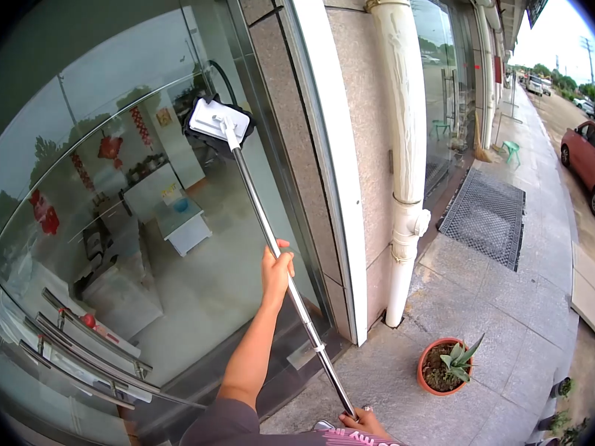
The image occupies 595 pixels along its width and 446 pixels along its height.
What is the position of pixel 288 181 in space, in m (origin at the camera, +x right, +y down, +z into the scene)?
(-0.030, -0.138, 0.746)

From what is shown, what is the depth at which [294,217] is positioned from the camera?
2.881 ft

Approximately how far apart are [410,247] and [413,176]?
33.5 cm

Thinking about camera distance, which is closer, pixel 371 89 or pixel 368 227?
pixel 371 89

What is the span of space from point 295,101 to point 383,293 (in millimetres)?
1134

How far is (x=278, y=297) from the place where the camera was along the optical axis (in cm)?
40.5

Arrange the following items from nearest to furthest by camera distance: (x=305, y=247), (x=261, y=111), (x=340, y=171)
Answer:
(x=340, y=171), (x=261, y=111), (x=305, y=247)

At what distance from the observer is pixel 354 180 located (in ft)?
1.927

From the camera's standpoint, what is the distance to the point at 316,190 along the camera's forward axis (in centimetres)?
64.5

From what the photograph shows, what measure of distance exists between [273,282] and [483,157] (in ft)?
11.199

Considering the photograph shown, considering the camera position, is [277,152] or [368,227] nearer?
[277,152]

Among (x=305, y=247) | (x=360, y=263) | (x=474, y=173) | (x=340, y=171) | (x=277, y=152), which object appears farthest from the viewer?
(x=474, y=173)

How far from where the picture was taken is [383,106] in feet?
2.013

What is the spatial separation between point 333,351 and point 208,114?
1.452m

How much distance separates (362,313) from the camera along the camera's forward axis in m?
1.034

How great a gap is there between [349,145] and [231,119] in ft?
0.972

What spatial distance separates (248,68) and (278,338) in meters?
1.597

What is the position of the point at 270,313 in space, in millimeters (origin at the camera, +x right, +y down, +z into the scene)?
(-51, 166, 397)

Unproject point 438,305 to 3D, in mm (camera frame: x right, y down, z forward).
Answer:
(1003, 581, 1327)

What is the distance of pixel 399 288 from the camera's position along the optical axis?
105.5 centimetres

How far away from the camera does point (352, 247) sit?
2.342 feet

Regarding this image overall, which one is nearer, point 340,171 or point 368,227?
point 340,171

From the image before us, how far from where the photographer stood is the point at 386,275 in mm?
1138
